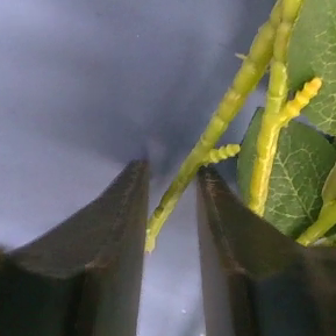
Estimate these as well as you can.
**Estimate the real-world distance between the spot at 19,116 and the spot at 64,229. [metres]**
It comes to 0.069 m.

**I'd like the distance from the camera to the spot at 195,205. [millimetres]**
About 145 mm from the camera.

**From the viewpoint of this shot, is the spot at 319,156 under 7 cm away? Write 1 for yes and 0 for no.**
0

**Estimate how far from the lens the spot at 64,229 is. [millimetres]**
About 94 mm.

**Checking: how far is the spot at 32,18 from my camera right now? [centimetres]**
Around 13.1 cm.

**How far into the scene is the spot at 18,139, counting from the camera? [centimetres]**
It's 15.6 cm away.

